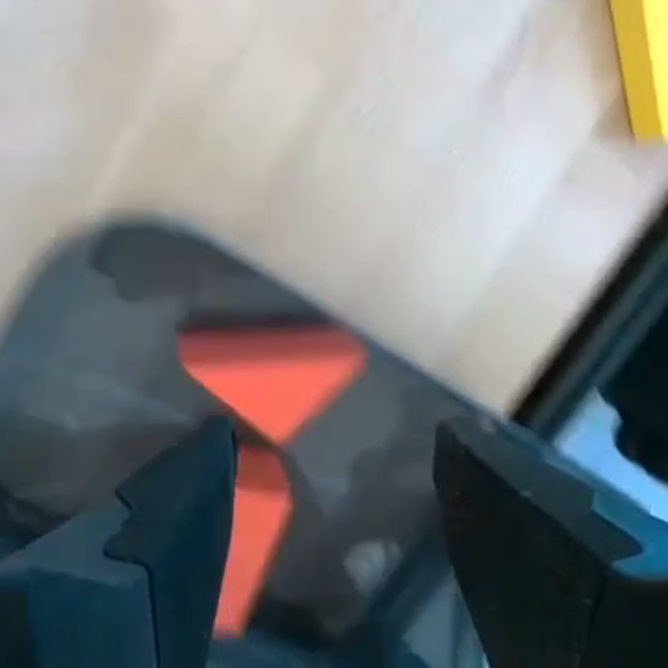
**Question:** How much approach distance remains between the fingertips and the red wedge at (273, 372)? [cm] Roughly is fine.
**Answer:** 8

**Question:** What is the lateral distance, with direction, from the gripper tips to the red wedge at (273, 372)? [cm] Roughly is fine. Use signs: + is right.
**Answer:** -1

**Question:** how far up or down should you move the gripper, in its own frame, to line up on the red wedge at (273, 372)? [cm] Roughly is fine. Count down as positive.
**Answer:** 2

